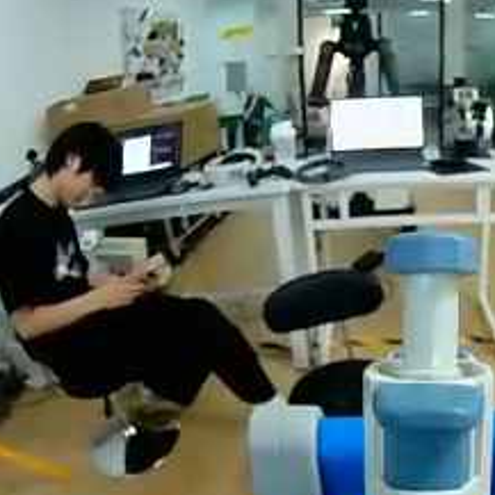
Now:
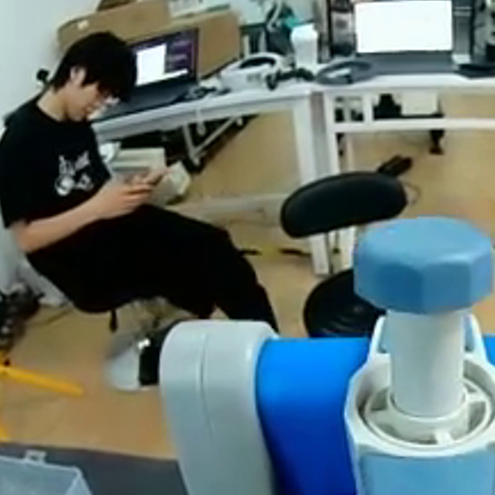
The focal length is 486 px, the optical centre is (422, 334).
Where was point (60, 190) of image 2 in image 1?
[57, 275]
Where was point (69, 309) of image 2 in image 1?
[55, 392]
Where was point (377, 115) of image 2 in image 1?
[352, 212]
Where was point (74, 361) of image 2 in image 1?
[59, 445]
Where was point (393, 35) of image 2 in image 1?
[366, 133]
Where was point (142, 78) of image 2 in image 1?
[128, 168]
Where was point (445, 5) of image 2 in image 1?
[415, 102]
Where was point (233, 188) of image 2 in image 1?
[214, 283]
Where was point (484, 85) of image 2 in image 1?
[454, 180]
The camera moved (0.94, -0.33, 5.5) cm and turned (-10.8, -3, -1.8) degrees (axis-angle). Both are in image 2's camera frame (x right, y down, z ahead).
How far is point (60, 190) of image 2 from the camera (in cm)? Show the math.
In image 1: (57, 275)
Lens distortion: too large to triangulate
Depth: about 93.1 cm
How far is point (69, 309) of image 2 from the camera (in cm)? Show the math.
In image 1: (55, 392)
Lens distortion: too large to triangulate
Depth: about 174.7 cm
